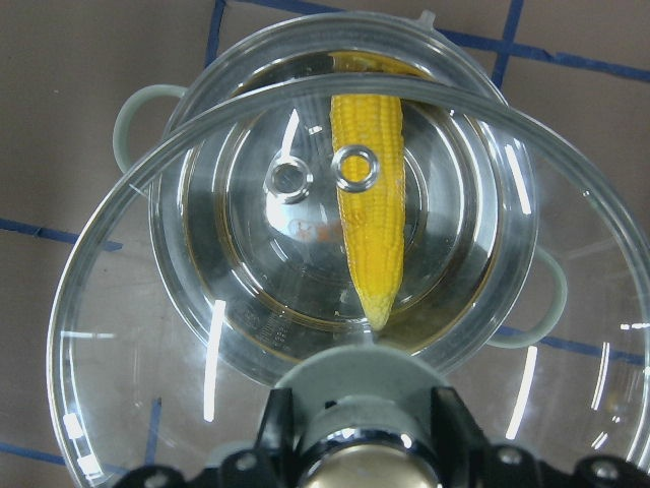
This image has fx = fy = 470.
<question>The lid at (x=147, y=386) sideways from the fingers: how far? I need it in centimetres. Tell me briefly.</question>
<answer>Around 16.4 cm left.</answer>
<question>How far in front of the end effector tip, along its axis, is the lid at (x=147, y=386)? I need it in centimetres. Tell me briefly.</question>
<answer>22.9 cm or so.</answer>
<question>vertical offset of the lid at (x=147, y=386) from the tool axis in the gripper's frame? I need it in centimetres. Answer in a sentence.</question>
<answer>Go 8.3 cm down.</answer>
